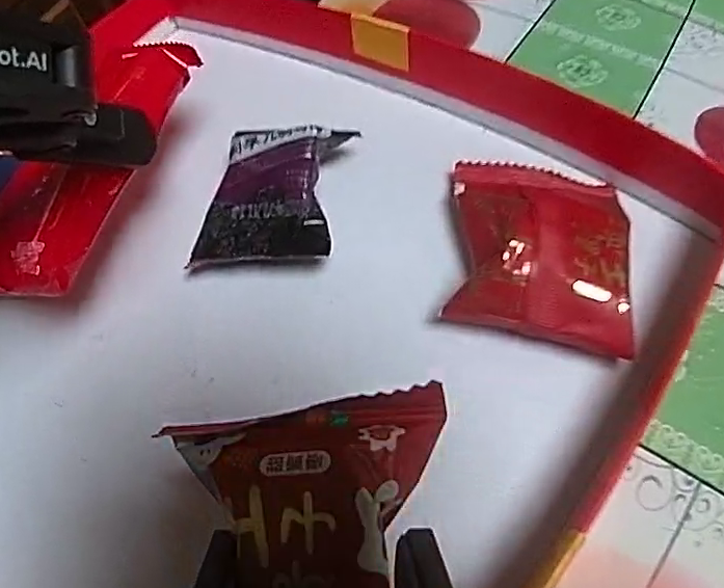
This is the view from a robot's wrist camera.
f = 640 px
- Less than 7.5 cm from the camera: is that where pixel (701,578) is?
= No
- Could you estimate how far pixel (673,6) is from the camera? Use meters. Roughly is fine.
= 0.25
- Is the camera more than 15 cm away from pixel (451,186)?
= Yes
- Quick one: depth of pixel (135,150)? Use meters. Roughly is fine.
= 0.18
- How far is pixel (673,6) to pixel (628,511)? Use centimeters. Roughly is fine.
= 23
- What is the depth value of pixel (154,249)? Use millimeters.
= 208
